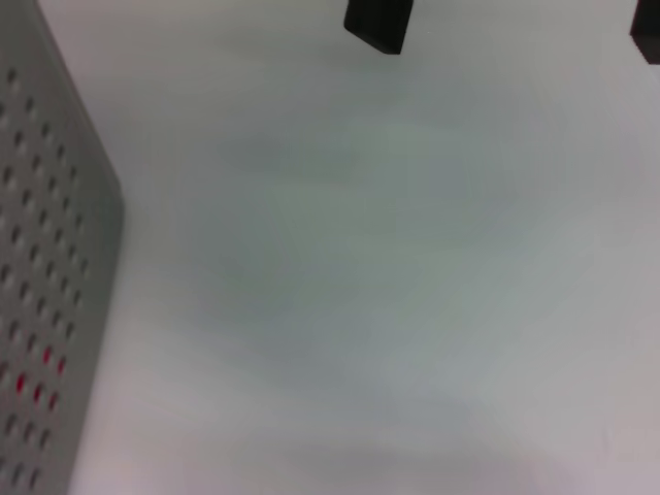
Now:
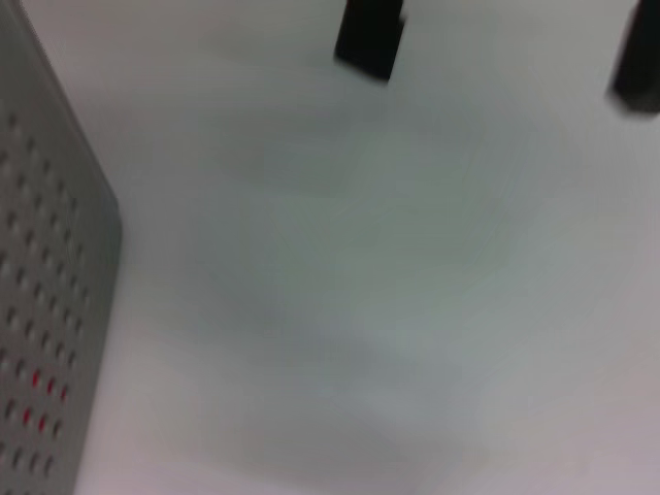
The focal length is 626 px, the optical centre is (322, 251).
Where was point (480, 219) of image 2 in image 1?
[487, 199]
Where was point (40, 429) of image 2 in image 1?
[36, 398]
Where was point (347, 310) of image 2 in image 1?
[352, 291]
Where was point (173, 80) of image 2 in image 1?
[177, 67]
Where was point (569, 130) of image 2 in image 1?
[578, 111]
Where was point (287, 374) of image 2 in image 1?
[291, 355]
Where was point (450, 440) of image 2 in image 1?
[460, 421]
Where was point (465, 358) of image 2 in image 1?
[475, 338]
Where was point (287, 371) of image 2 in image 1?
[291, 352]
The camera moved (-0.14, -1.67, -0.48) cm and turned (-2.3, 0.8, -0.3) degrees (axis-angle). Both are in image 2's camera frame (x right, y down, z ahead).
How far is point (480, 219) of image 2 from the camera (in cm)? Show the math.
Match in image 1: (487, 199)
Lens distortion: small
With the camera's turn undone = (487, 199) rotated by (2.3, -0.8, 0.3) degrees = (479, 175)
Parallax in y = 175 - 219 = -44 px
Pixels from centre = 175 - 251 = -76 px
Depth = (focal length * move down - pixels from centre * move ahead) / parallax = (626 * (-1.67) - (-76) * (-0.48)) / (-44) = (-1045.42 - 36.48) / (-44) = -1081.9 / (-44) = 24.6 cm
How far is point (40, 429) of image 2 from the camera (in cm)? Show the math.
Match in image 1: (36, 398)
Lens distortion: small
With the camera's turn undone = (36, 398) rotated by (2.3, -0.8, 0.3) degrees = (27, 371)
Parallax in y = 371 - 429 = -58 px
Pixels from centre = 371 - 251 = 120 px
Depth = (focal length * move down - pixels from centre * move ahead) / parallax = (626 * (-1.67) - 120 * (-0.48)) / (-58) = (-1045.42 - (-57.6)) / (-58) = -987.82 / (-58) = 17.0 cm
